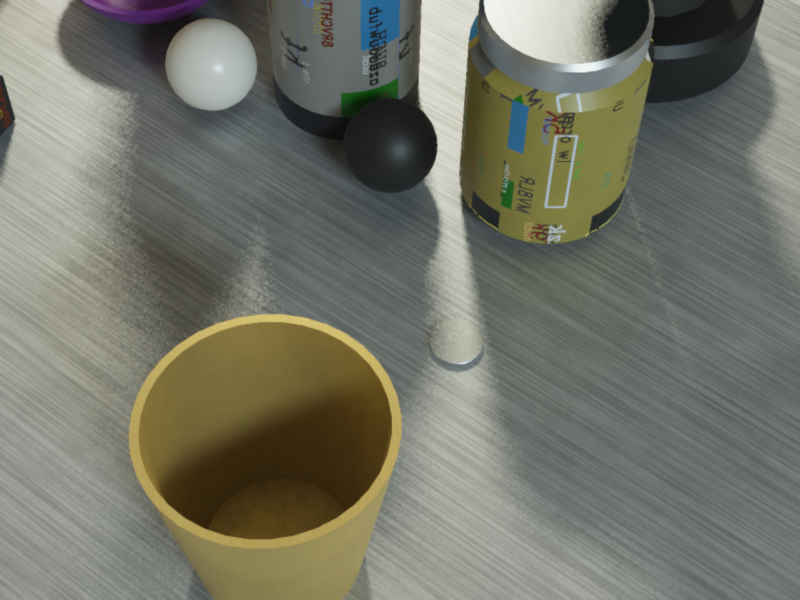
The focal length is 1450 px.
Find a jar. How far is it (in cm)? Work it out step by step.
Pixel: (553, 113)
Edges: (463, 112), (639, 124)
Apparent span = sqrt((639 - 463)**2 + (124 - 112)**2) = 176 px
True span ~ 6.9 cm
Distance = focal length * true span / apparent span = 1450 * 6.9 / 176 = 56.8 cm
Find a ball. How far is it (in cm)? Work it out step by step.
Pixel: (390, 145)
Edges: (390, 98), (390, 192)
Apparent span = 192 - 98 = 94 px
True span ~ 3.9 cm
Distance = focal length * true span / apparent span = 1450 * 3.9 / 94 = 60.2 cm
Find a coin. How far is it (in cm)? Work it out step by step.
Pixel: (456, 342)
Edges: (429, 342), (483, 342)
Apparent span = 483 - 429 = 54 px
True span ~ 2.1 cm
Distance = focal length * true span / apparent span = 1450 * 2.1 / 54 = 56.4 cm
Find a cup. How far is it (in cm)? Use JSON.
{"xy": [268, 455], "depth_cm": 52.5}
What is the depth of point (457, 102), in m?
0.65
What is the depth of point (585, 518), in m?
0.53
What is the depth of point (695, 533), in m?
0.53
